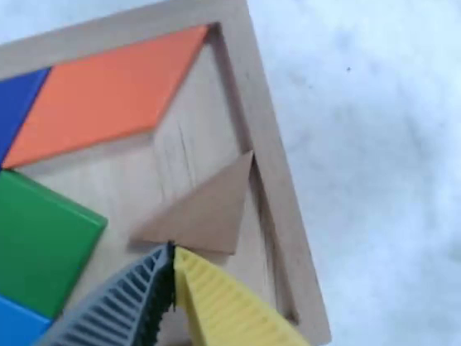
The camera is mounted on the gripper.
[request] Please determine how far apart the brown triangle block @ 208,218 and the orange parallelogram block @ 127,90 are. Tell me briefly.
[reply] ~5.0cm
